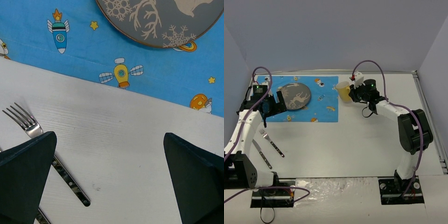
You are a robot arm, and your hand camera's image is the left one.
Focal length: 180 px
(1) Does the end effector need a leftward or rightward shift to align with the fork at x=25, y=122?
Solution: left
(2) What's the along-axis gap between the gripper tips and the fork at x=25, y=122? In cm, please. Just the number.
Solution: 8.6
